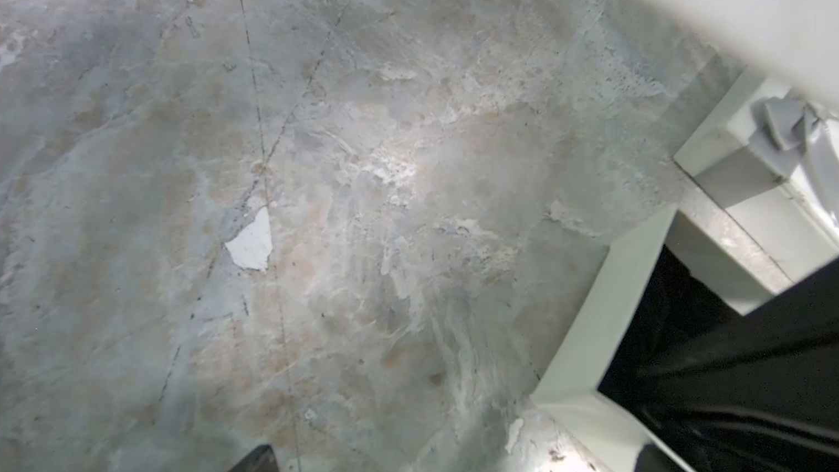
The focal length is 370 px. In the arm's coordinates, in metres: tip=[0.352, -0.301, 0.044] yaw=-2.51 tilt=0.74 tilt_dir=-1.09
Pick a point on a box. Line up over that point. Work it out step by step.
Box: at (763, 185)
Spot straight below the gripper: (442, 430)
Gap right in the image: about 0.126 m
Gap up in the image: about 0.085 m
Image right, in the arm's axes = (cos(yaw), sin(yaw)) = (cos(-2.51), sin(-2.51)) = (-0.807, -0.590)
Image up, in the arm's axes = (-sin(yaw), cos(yaw)) = (0.590, -0.807)
Move = gap right * image right + gap up * image up = 0.126 * (-0.807, -0.590) + 0.085 * (0.590, -0.807) = (-0.052, -0.143) m
Target = tip + move = (0.352, -0.301) + (-0.052, -0.143) = (0.300, -0.444) m
Distance to move = sqrt((-0.052)^2 + (-0.143)^2) = 0.152 m
Lined up before the move (within 0.02 m)? 0.152 >= 0.02, so no
